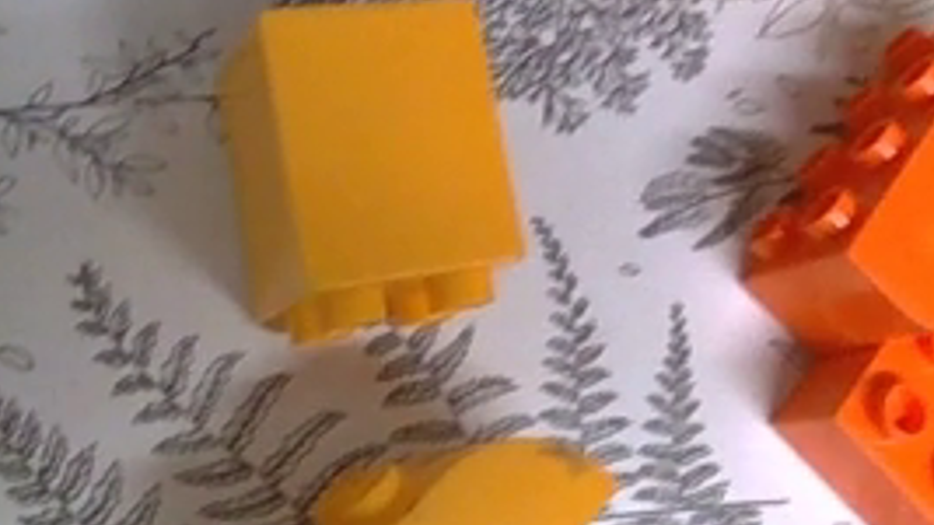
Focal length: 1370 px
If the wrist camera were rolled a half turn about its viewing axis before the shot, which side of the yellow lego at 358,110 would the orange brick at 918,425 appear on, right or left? Left.
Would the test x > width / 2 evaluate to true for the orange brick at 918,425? Yes.
